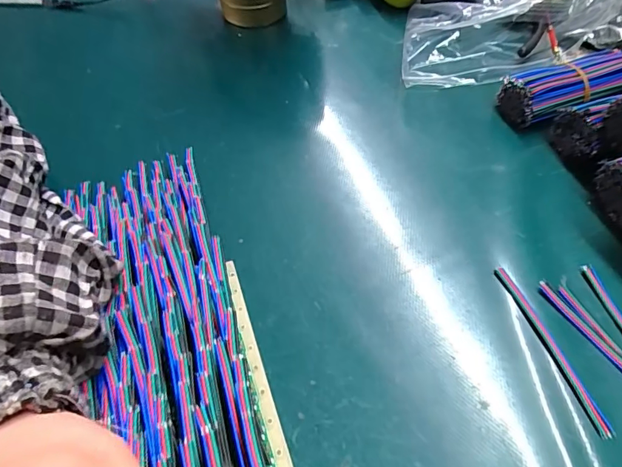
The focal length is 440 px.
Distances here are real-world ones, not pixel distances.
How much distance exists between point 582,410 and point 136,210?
0.905 ft

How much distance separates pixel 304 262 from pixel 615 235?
0.656 feet

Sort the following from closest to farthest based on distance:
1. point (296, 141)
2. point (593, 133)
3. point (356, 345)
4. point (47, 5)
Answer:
point (356, 345) → point (593, 133) → point (296, 141) → point (47, 5)

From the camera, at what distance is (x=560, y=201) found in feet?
0.952

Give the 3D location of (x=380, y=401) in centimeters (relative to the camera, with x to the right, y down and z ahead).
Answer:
(3.6, 8.5, 23.2)

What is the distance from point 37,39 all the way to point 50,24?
0.067 feet

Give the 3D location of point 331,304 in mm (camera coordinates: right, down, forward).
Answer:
(13, 41, 263)

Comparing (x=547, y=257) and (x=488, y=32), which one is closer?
(x=547, y=257)

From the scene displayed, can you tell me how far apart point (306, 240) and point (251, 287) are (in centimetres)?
4.6

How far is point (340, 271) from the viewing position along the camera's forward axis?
273mm

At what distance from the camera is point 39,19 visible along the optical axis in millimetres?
466

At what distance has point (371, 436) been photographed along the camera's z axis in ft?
0.734

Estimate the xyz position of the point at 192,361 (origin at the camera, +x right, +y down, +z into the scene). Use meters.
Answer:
(-0.054, 0.059, 0.216)

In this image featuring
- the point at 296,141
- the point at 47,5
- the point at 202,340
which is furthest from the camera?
the point at 47,5

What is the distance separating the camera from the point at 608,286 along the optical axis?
25.1 cm

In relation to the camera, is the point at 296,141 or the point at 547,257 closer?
the point at 547,257

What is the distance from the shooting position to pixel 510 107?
32.9 centimetres

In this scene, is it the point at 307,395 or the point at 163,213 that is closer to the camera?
the point at 307,395

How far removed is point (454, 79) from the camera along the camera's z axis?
0.360 m

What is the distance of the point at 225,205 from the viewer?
30.9 cm

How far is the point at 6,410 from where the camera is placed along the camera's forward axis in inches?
6.49

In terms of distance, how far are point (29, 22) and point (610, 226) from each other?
1.854ft

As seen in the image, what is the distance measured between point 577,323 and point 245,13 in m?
0.377
